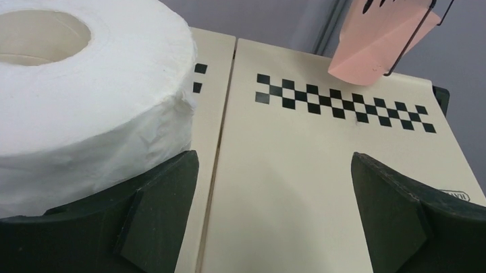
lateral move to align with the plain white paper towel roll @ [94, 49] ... left: 6.3 centimeters
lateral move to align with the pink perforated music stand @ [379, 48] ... right: 12.0 centimeters
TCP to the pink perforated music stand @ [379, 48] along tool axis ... 19.7 centimeters
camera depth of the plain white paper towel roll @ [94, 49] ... 10.4 centimeters
